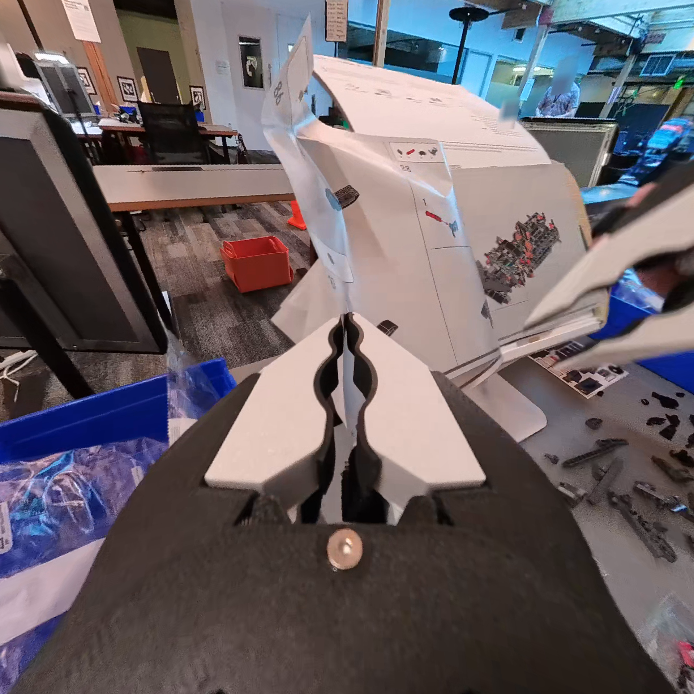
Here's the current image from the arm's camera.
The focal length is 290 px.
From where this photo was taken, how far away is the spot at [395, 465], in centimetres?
approximately 6.7 cm
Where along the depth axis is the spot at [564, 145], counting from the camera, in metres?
approximately 0.769 m
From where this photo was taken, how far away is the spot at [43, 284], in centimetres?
approximately 37.6 cm
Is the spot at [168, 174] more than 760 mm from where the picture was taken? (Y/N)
Y
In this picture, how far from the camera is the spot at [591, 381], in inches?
approximately 21.2 in
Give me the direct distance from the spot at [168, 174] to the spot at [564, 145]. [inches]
approximately 68.1 in
